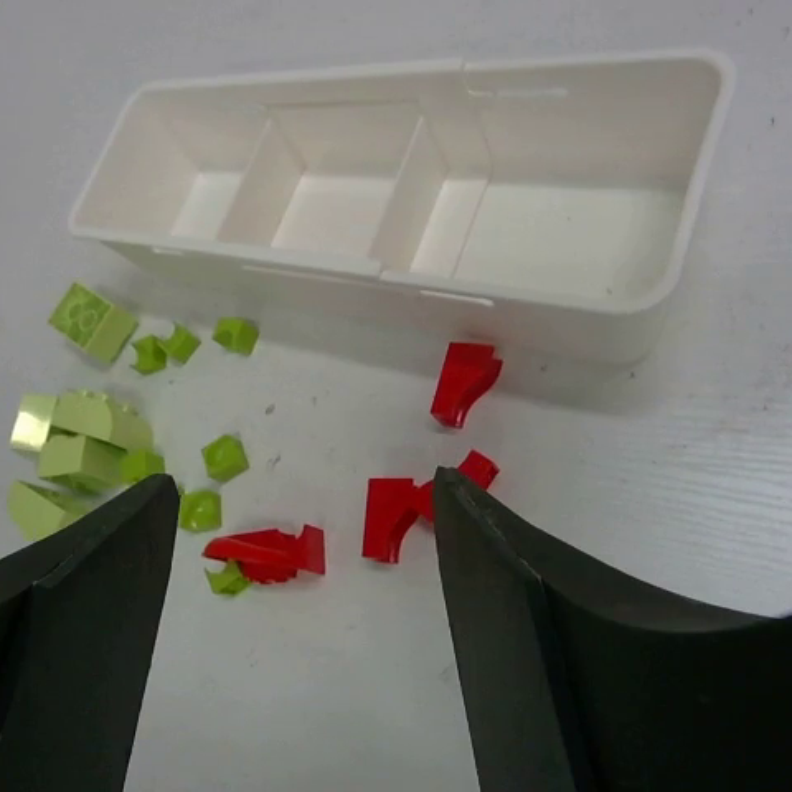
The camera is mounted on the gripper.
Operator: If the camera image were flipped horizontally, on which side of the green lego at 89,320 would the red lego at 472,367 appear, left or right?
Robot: left
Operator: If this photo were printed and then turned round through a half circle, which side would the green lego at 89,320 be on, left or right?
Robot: right
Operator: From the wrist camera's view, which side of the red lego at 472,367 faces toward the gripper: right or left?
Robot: left
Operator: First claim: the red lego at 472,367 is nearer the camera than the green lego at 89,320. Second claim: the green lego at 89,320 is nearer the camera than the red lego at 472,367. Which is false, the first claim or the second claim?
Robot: the second claim
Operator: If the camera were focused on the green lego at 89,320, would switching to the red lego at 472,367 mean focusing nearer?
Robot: yes
